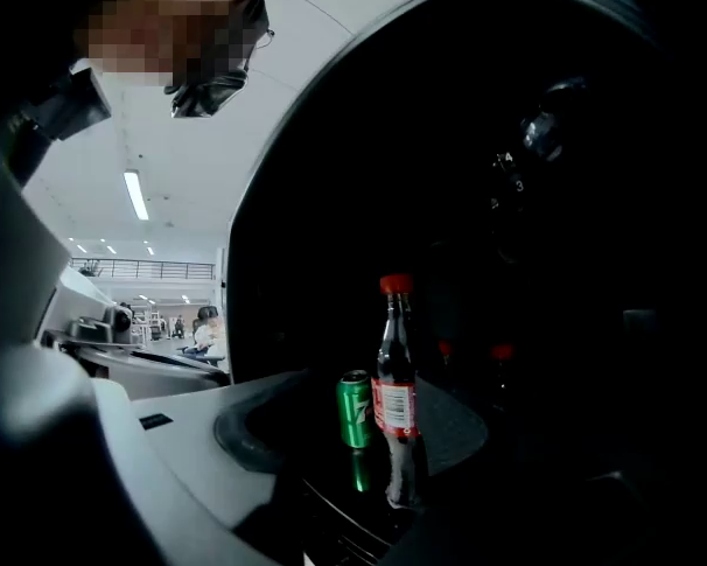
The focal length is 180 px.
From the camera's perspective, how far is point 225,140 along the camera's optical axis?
4.608ft

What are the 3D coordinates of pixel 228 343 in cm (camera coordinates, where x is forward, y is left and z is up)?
(18.2, 15.2, -7.3)

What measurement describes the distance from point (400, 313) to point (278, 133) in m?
0.16

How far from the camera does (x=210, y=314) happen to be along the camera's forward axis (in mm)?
2060

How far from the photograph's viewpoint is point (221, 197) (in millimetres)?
2276

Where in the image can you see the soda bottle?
[394, 383]

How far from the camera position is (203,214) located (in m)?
2.50

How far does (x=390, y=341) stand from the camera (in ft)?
0.44

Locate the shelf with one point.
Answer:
(345, 517)

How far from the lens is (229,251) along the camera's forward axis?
19.8 centimetres

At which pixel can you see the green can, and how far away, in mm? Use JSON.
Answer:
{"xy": [357, 409], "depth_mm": 223}

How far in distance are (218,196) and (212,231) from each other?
120.0 cm

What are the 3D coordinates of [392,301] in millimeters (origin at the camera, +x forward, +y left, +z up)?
(139, -31, -15)

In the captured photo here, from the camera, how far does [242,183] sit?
2.13 meters

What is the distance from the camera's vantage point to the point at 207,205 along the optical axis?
2.34 m
